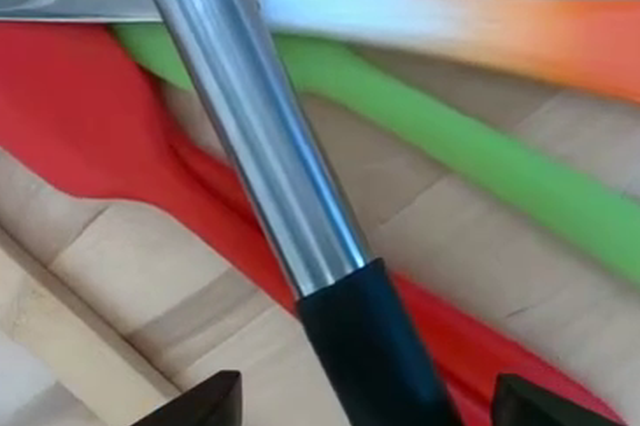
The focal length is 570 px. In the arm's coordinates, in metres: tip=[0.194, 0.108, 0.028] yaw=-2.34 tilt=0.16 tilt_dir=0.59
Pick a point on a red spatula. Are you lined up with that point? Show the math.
Red spatula: pixel (81, 118)
Going straight down, the gripper lands at: (364, 397)
Offset right in the image ≈ -0.068 m
Offset up in the image ≈ 0.052 m
Image right, in the arm's axes = (cos(yaw), sin(yaw)) = (cos(-2.34), sin(-2.34)) = (-0.696, -0.718)
Image up, in the arm's axes = (-sin(yaw), cos(yaw)) = (0.718, -0.696)
Move = offset right × image right + offset up × image up = -0.068 × (-0.696, -0.718) + 0.052 × (0.718, -0.696) = (0.085, 0.013) m
Goal = tip + move = (0.194, 0.108) + (0.085, 0.013) = (0.279, 0.121) m
Length of the move = √(0.085² + 0.013²) = 0.086 m
Lined up (within 0.02 m)? 0.086 ≥ 0.02, so no
